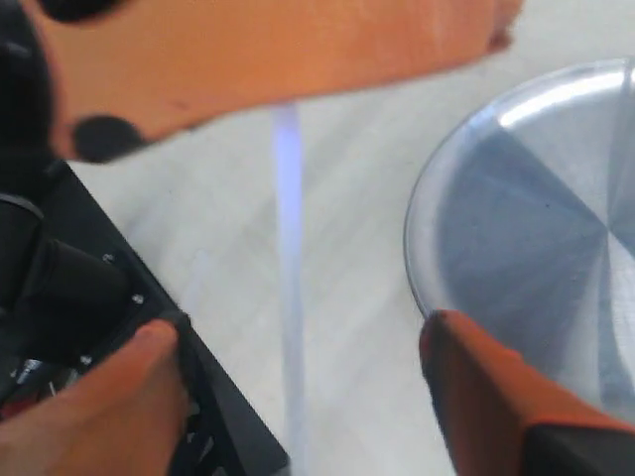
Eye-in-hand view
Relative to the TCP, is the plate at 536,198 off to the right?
Yep
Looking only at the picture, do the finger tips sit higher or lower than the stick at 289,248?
The finger tips are lower in the picture.
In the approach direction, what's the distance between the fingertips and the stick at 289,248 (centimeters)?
To be level with the stick at 289,248, the gripper must still advance 29.1 centimeters.
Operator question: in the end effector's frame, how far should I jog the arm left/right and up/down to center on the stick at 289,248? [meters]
To center the stick at 289,248 on the tool axis, the gripper moves 0.020 meters left and 0.103 meters down.
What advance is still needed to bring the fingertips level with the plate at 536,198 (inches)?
Along the tool axis, the plate at 536,198 sits beyond the tool tip by 9.0 inches.
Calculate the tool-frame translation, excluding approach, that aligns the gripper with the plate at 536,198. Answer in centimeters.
The sideways and vertical offset from the gripper's axis to the plate at 536,198 is 15.9 centimeters right and 3.7 centimeters down.
